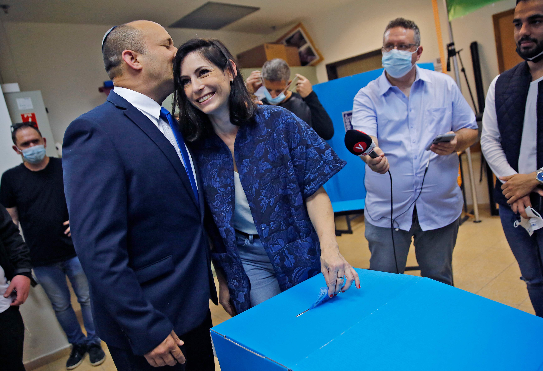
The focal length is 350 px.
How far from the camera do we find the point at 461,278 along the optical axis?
278cm

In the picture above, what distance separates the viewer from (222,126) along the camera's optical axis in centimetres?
123

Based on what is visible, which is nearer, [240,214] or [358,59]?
[240,214]

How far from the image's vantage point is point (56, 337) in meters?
2.73

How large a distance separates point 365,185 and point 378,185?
0.11 meters

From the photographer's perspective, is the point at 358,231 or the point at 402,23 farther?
the point at 358,231

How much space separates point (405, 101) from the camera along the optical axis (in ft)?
5.48

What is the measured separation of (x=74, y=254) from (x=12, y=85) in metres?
1.76

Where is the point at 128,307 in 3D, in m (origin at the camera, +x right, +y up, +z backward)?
(-0.35, -0.30, -0.87)

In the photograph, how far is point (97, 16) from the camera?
420 centimetres

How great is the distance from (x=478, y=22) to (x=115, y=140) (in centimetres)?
472

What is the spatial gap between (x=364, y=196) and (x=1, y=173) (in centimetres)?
293

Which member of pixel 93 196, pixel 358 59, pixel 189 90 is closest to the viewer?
pixel 93 196

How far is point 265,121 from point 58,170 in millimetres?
2038

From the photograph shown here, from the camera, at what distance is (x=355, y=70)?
18.7 feet

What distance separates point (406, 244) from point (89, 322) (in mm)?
2378

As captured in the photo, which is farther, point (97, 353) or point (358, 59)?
point (358, 59)

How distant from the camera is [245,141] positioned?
3.89 ft

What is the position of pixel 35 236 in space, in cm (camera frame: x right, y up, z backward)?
(-166, -36, -249)

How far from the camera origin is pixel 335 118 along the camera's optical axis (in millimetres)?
3461

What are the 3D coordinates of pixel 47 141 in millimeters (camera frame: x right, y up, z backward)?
(-2256, 439, -3570)

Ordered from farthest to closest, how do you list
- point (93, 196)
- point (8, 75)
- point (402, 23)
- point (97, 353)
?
point (8, 75) > point (97, 353) > point (402, 23) > point (93, 196)

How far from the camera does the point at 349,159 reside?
3.31 m
